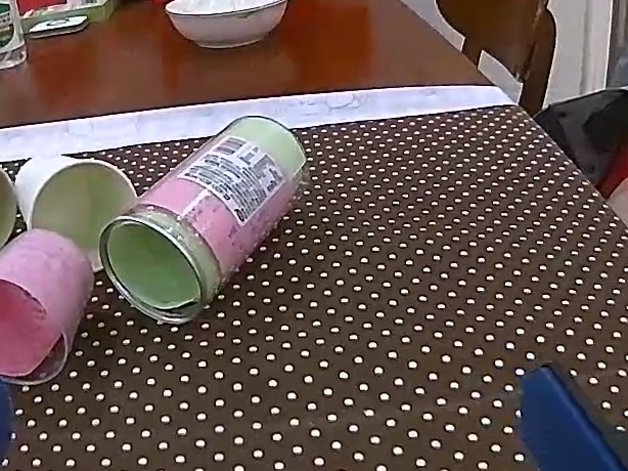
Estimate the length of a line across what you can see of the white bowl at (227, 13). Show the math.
Physical size ~ 15.1 cm
Edge pixels: (172, 23), (285, 12)
Size in pixels = sqrt((285 - 172)**2 + (23 - 12)**2) = 114 px
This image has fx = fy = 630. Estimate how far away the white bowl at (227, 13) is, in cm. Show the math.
Depth = focal length * physical size / size in pixels = 630 * 15.1 / 114 = 83.4 cm
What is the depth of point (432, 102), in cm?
58.7
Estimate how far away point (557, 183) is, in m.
0.438
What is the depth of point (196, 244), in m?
0.323
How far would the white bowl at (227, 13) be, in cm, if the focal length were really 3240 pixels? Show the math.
Depth = focal length * physical size / size in pixels = 3240 * 15.1 / 114 = 429.2 cm
